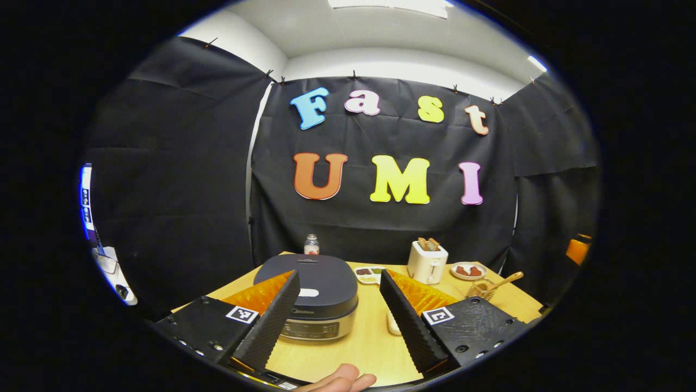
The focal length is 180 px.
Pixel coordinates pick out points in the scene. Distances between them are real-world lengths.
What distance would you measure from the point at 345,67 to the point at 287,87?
18.36 inches

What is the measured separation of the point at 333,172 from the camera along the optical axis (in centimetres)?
93.0

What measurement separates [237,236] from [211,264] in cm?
26.5

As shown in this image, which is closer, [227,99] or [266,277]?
[266,277]

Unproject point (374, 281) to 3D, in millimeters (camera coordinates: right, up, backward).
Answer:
(105, -359, -585)

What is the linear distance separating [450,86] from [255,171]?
1557 millimetres

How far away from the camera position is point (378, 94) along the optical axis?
915mm

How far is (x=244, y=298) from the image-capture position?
81 mm

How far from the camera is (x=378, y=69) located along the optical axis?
0.928 meters

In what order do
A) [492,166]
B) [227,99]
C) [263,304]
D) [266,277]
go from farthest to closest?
[492,166]
[227,99]
[266,277]
[263,304]

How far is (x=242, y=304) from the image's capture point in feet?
0.239

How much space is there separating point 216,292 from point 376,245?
2.596 ft

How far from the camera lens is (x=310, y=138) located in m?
0.947

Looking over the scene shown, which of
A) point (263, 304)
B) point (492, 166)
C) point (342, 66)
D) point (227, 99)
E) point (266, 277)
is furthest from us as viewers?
point (342, 66)

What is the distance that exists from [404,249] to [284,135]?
1.030m

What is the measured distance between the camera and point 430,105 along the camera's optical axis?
88.1cm

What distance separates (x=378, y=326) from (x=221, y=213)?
0.903 m

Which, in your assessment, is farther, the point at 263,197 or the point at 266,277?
the point at 263,197

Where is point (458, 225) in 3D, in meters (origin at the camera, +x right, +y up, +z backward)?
(0.627, -0.176, -0.817)

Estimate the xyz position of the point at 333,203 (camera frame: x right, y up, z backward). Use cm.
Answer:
(-7.0, -3.6, -92.2)

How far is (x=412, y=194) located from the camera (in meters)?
0.892

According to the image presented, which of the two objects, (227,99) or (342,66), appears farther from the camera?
(342,66)

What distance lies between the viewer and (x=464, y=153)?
849 mm
